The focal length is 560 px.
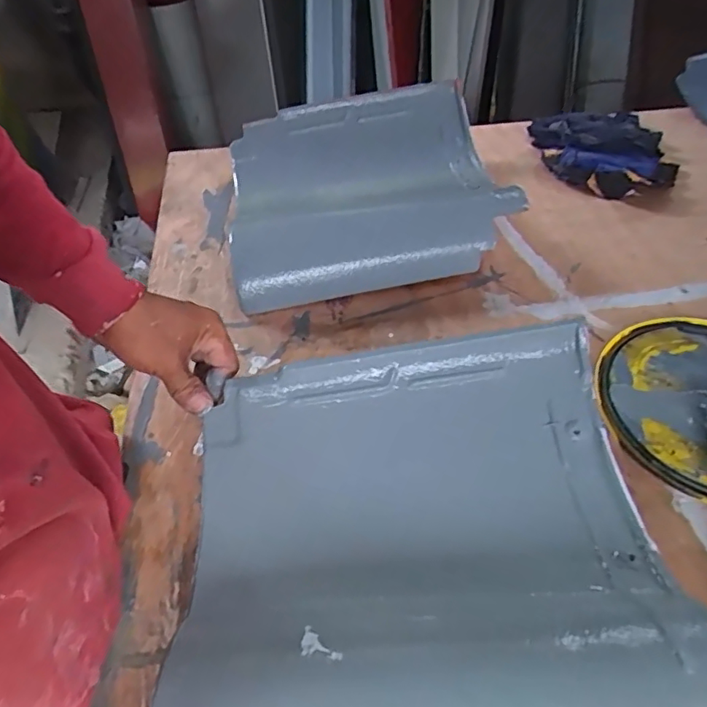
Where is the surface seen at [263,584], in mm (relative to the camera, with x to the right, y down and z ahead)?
(-61, 156, 376)

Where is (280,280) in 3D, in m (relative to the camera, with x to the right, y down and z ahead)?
(-0.076, -0.077, 0.585)

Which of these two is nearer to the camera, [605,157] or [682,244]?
[682,244]

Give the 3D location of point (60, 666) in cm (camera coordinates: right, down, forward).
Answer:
(-16.1, 17.2, 30.7)

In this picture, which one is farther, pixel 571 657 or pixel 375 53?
pixel 375 53

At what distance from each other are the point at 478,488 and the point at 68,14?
7.241 ft

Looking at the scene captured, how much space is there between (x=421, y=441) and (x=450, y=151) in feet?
1.42

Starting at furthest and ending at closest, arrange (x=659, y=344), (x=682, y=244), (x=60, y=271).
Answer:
(x=682, y=244), (x=659, y=344), (x=60, y=271)

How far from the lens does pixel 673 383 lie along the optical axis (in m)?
0.49

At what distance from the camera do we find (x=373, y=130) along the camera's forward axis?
2.349 feet

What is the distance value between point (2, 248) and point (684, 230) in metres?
0.69

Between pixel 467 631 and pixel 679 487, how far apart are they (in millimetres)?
218

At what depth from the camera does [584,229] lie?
666 mm

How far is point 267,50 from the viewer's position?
1.85m

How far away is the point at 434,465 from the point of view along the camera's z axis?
17.03 inches

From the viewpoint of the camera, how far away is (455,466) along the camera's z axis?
0.43 m

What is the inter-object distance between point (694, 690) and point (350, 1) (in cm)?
177.6

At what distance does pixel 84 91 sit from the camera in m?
1.87

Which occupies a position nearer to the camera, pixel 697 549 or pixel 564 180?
pixel 697 549

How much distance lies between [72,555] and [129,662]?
0.386 ft

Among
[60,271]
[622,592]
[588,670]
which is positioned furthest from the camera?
[60,271]

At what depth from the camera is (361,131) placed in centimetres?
72.2

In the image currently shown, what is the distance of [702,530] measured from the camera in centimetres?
41.6
